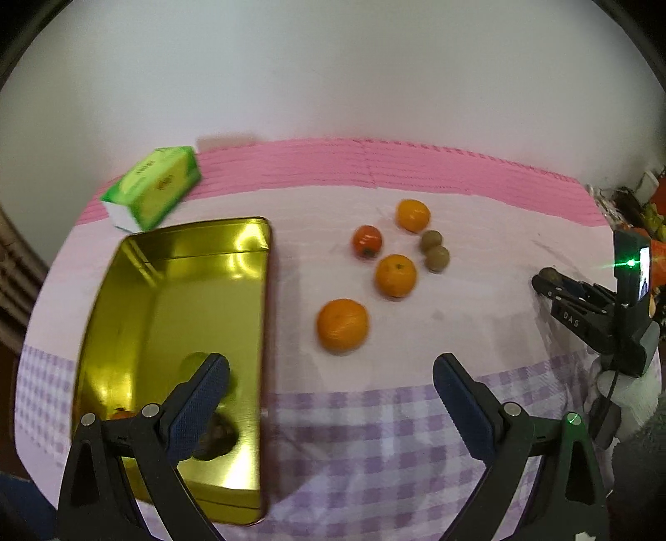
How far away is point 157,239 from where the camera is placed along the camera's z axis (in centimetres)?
21.6

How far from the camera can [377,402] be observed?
6.89 inches

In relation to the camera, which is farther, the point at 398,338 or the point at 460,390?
the point at 398,338

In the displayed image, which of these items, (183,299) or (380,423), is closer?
(380,423)

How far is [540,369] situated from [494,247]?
0.154m

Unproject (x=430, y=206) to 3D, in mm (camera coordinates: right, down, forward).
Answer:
(125, -97, 299)

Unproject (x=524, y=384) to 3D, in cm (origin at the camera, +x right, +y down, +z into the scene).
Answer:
(17.9, 9.4, 17.5)

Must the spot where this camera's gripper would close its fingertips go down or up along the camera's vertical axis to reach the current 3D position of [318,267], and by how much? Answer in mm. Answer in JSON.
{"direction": "up", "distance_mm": 49}

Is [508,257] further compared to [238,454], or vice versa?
[508,257]

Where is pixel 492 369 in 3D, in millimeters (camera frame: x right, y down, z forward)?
(142, 77, 186)

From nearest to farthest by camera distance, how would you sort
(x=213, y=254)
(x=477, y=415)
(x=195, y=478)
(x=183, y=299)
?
(x=477, y=415) < (x=195, y=478) < (x=183, y=299) < (x=213, y=254)

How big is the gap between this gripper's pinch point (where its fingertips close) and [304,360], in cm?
7.1

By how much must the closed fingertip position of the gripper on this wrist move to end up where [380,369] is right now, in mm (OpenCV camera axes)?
(38, 32, 59)

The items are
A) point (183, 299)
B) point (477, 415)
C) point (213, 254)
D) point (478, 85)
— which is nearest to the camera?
point (477, 415)

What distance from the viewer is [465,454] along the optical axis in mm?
147

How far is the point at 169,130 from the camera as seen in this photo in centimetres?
33.5

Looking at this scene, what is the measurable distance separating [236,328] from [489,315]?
23.5 centimetres

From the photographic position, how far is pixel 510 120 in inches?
12.98

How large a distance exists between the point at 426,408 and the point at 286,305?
0.474ft

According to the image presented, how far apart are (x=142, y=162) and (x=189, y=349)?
11.49 inches

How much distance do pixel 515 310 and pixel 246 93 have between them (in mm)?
477

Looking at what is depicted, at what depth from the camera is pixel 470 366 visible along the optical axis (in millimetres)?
188

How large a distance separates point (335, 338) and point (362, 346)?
3.3cm

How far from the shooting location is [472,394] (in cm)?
7.5

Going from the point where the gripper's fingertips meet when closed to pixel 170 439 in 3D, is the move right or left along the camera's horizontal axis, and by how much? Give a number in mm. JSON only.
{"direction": "left", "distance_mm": 48}

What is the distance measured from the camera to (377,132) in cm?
38.7

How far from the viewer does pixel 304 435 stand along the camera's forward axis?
16.0 cm
